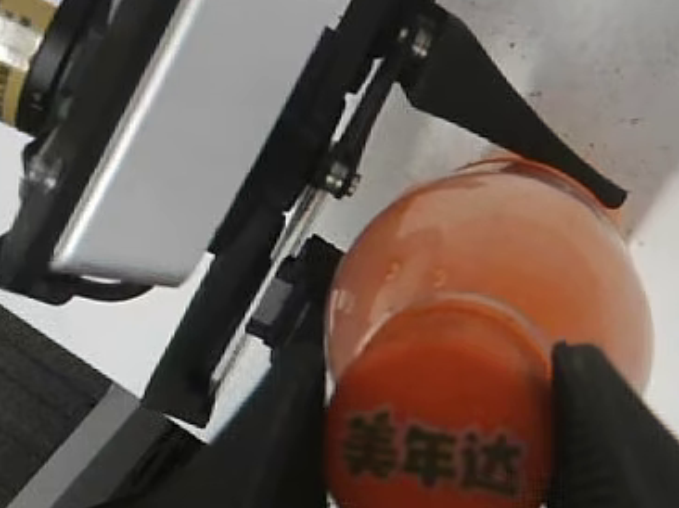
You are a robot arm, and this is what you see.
Q: Compute the distance between the fingertips and the orange cap at 442,453. Use inches. Just the number.
A: 0.5
